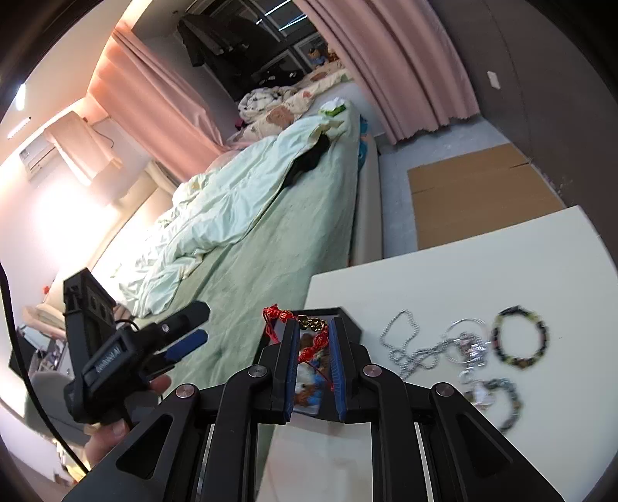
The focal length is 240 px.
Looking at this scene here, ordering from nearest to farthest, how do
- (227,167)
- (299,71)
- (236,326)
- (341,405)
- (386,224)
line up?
(341,405)
(236,326)
(386,224)
(227,167)
(299,71)

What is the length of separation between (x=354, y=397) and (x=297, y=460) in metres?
0.218

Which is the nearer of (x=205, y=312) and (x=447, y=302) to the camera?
(x=205, y=312)

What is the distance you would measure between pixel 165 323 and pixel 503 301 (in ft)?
0.986

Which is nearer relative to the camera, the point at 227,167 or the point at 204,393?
the point at 204,393

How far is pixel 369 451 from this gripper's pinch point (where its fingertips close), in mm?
158

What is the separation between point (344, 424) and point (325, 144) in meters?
0.786

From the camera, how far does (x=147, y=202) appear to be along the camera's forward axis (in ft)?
6.025

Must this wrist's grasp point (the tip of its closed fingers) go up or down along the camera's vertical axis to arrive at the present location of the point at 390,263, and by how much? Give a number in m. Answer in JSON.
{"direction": "up", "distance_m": 0.040}

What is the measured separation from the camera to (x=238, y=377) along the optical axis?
73mm

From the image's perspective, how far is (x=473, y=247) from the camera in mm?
242

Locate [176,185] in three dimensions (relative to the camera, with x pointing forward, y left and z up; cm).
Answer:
(208.3, 140.6, 83.8)

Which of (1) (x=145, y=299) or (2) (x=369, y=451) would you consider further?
(1) (x=145, y=299)

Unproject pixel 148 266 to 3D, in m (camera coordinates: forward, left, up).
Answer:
(1.034, 0.859, -0.004)

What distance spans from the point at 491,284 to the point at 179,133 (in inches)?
88.93

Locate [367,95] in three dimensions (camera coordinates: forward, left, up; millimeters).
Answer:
(1138, -332, 1022)

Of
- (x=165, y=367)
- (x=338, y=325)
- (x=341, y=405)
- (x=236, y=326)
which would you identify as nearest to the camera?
(x=341, y=405)

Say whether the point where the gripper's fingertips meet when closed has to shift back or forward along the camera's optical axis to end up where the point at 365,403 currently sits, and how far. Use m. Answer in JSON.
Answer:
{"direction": "back", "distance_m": 0.064}

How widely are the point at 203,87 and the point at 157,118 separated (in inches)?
19.97

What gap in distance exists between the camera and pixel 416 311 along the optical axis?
24.4 centimetres

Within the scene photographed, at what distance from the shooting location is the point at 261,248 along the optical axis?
552mm

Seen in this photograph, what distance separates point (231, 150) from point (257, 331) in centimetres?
173.5

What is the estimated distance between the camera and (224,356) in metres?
0.382

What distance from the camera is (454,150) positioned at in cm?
104.6

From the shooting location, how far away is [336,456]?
18.4cm

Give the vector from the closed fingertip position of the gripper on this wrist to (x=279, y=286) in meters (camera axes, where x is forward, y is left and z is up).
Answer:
(0.287, 0.058, 0.001)

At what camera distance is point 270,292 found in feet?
1.376
